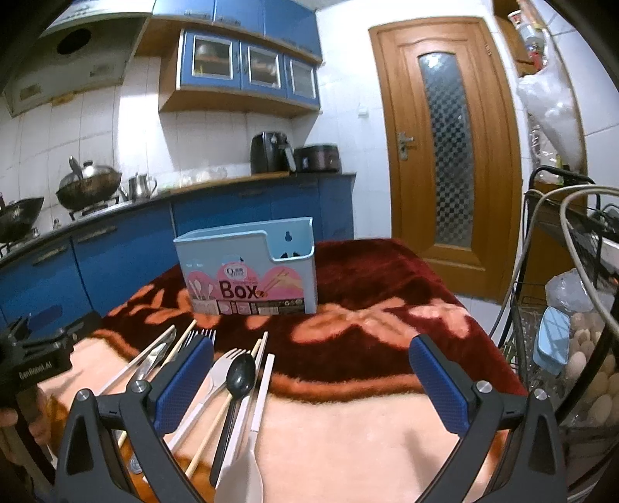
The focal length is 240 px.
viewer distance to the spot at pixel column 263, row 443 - 13.0 centimeters
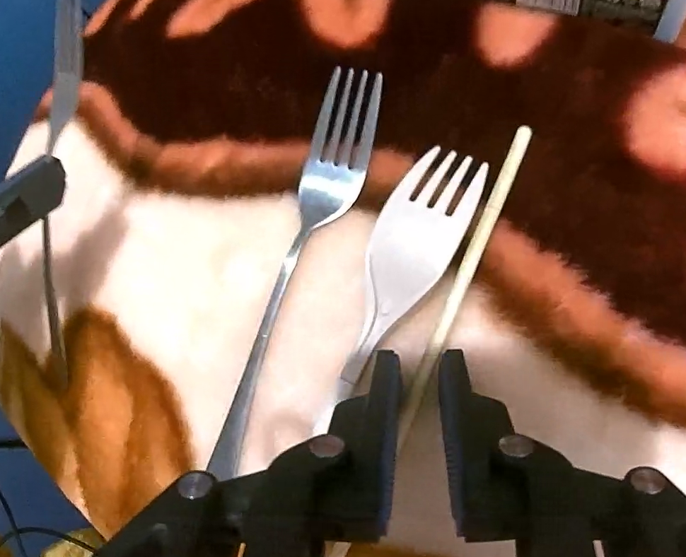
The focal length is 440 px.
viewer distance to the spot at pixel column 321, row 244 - 14.5 centimeters
